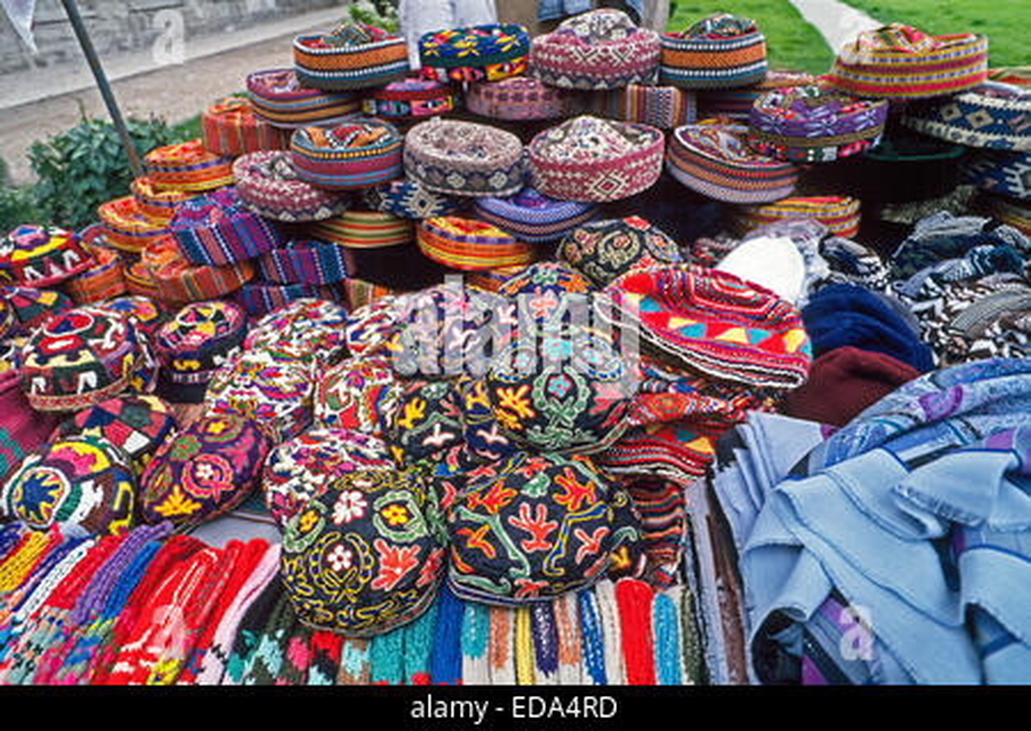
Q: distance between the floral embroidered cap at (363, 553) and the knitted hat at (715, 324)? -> Just about 45.8 centimetres.
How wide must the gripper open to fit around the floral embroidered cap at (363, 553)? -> roughly 17.9 centimetres
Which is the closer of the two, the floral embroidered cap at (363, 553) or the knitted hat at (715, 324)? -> The floral embroidered cap is the nearer one.
